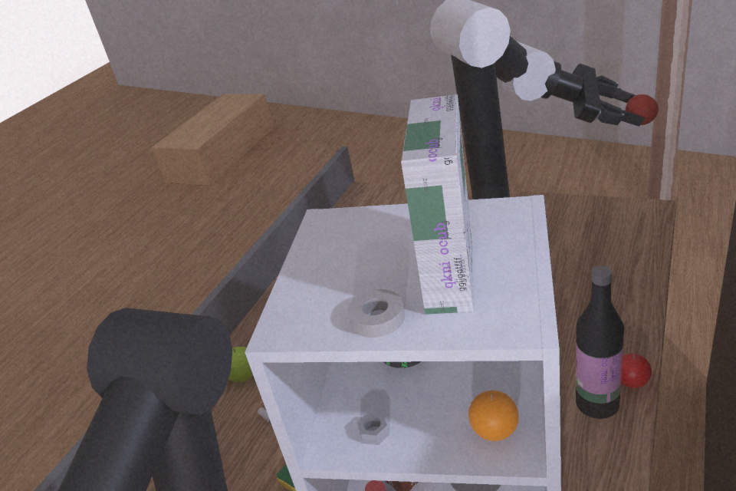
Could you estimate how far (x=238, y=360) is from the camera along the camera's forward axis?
1.382 metres

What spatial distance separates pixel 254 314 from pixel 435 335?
36.13 inches

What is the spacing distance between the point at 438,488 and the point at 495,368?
0.252 m

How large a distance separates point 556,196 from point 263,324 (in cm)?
119.7

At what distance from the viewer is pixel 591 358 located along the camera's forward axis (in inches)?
43.84

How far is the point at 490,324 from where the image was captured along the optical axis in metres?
0.761

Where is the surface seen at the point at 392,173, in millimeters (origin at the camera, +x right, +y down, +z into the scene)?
(125, -371, 3447)

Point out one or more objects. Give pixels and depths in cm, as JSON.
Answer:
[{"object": "nut", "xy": [375, 434], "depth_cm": 91.4}]

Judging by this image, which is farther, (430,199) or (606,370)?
(606,370)

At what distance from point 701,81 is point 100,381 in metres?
2.973

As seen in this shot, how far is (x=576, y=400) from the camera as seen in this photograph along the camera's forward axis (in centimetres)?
121.2

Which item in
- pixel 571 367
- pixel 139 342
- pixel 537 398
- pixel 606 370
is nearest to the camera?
pixel 139 342

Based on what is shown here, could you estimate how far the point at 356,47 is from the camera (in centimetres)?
391.4

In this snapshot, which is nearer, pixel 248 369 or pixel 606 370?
pixel 606 370

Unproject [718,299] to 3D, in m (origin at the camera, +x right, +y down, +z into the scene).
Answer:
(1.209, 0.186, 2.294)

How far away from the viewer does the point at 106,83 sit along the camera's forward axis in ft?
18.487

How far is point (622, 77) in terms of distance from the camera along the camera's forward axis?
3.123m

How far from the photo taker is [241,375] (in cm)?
138.4
